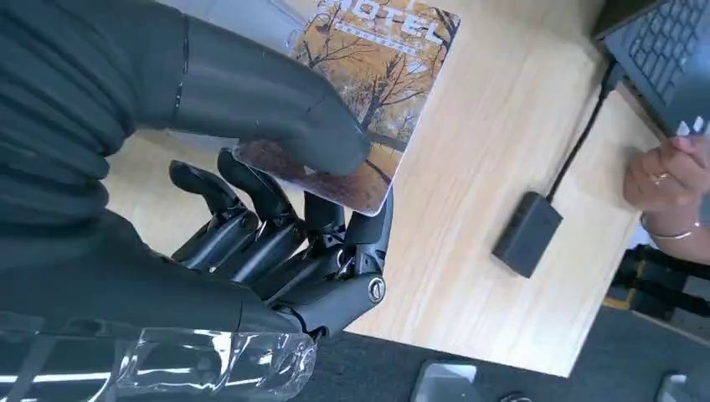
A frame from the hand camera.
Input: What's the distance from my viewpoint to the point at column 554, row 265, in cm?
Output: It's 39.0 cm away.
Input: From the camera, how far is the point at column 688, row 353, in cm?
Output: It's 267.5 cm away.
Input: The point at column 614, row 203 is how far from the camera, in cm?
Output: Its depth is about 41.8 cm.
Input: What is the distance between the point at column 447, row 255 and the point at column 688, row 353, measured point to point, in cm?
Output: Estimated: 353.2 cm.
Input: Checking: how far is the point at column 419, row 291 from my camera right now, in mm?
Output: That's 302 mm.
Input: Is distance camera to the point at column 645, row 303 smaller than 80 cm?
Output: no
